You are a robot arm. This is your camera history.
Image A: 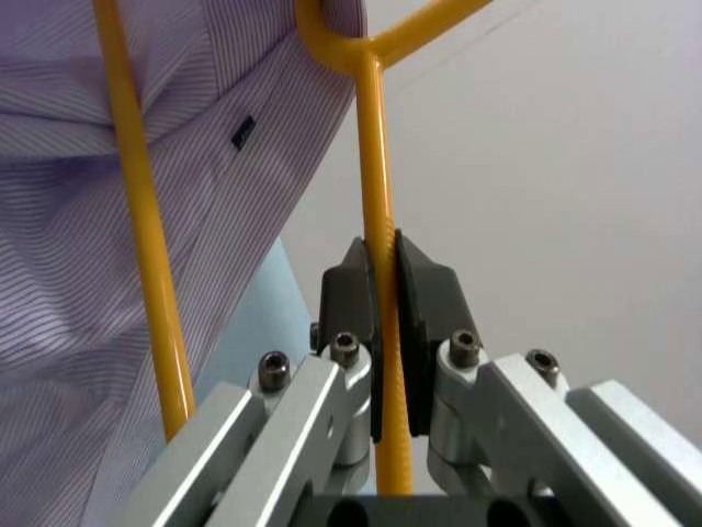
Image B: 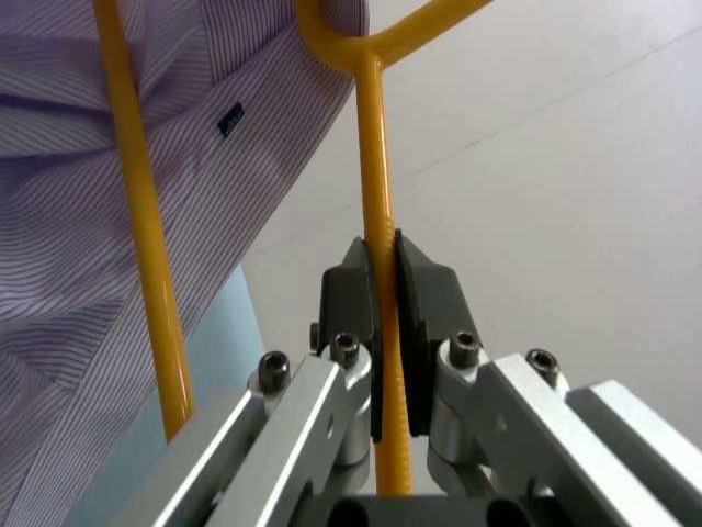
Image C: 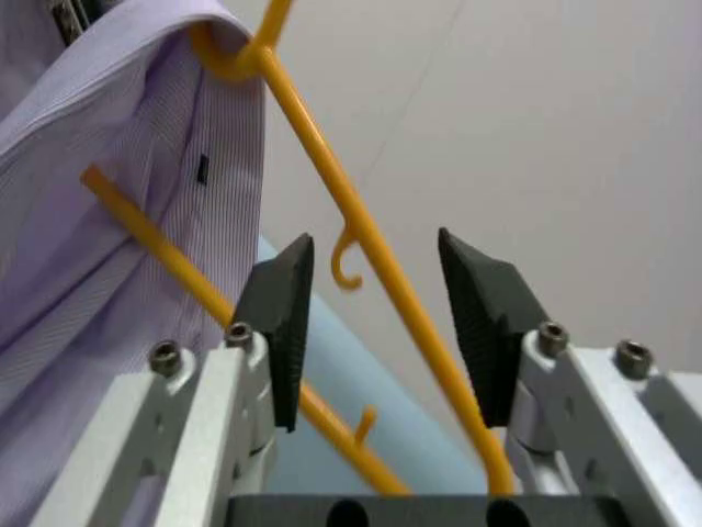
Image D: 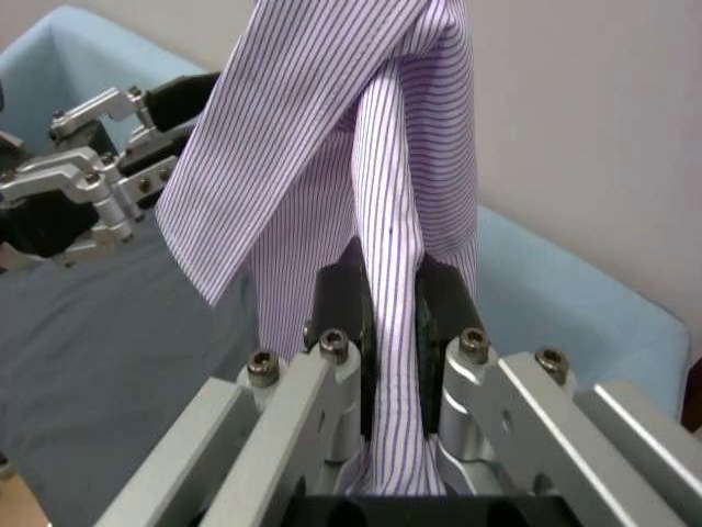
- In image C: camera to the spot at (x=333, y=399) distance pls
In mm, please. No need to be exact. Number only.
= 575
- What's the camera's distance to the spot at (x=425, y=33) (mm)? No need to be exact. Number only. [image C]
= 627
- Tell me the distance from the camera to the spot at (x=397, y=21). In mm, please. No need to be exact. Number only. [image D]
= 124
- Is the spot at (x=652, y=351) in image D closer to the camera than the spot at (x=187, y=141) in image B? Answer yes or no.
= no
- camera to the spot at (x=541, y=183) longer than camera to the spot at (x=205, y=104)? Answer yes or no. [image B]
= yes
